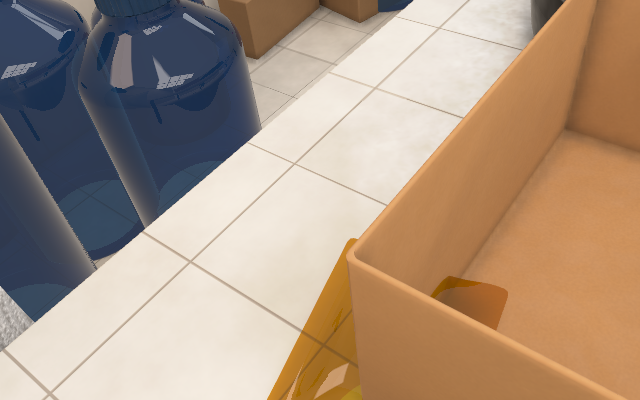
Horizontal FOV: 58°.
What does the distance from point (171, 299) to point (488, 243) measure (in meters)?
0.55

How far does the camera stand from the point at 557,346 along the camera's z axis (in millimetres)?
840

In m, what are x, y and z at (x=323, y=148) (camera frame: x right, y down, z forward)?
(0.007, -0.108, 1.211)

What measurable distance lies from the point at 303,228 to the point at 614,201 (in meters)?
0.55

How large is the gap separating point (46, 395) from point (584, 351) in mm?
803

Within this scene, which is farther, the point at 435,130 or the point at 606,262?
the point at 435,130

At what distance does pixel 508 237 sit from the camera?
3.237ft

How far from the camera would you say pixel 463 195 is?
2.530 ft

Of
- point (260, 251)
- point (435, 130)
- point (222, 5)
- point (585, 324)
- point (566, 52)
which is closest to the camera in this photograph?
point (585, 324)

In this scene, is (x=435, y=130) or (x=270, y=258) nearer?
(x=270, y=258)

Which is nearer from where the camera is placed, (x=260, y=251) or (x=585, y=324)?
(x=585, y=324)

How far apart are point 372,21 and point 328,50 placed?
0.33 metres

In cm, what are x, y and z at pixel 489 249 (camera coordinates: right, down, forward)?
(28.6, 8.3, 97.3)

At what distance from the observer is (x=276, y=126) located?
1.28 metres

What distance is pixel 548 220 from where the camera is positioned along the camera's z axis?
100.3 centimetres

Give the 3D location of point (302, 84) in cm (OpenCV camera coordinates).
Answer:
(-8.0, -52.6, 263.2)

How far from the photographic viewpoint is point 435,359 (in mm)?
564

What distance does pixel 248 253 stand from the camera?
3.393ft

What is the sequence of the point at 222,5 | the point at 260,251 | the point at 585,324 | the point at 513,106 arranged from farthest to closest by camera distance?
the point at 222,5 > the point at 260,251 > the point at 585,324 > the point at 513,106

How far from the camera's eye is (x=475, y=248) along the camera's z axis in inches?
37.06

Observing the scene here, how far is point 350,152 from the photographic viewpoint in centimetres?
119.4

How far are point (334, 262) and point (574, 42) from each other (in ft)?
1.77

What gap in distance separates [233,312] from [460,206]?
41.3 cm
